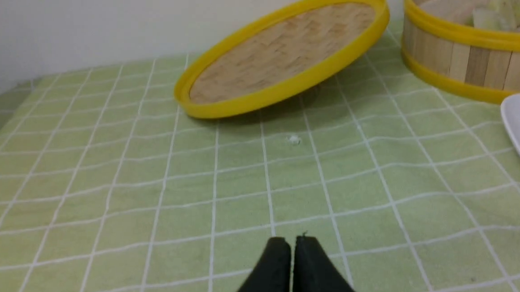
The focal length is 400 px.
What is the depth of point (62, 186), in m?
0.39
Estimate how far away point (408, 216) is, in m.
0.31
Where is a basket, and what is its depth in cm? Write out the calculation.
Location: (486, 65)
Endpoints: (473, 98), (489, 31)
Size in pixels = sqrt((489 - 473)^2 + (98 - 31)^2) = 69 px
Actual size: about 6.8 cm
Depth = focal length * actual size / size in pixels = 400 * 6.8 / 69 = 39.4 cm
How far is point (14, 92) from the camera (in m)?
0.57
